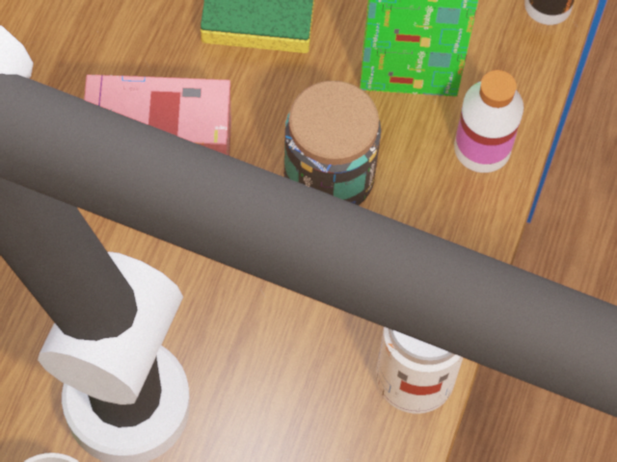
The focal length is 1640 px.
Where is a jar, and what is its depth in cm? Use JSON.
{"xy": [333, 141], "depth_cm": 136.5}
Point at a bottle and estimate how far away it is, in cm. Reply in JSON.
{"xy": [489, 122], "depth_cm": 140.4}
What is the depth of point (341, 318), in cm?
141.2
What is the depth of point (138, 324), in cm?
118.1
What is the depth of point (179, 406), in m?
1.336
